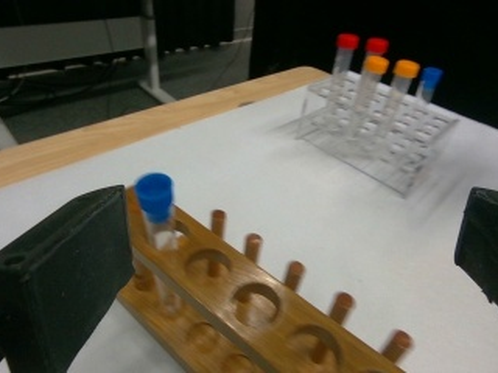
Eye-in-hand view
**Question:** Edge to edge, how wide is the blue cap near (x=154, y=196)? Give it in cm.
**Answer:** Best guess: 1.4 cm.

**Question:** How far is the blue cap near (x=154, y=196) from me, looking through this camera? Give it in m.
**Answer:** About 0.144 m from the camera.

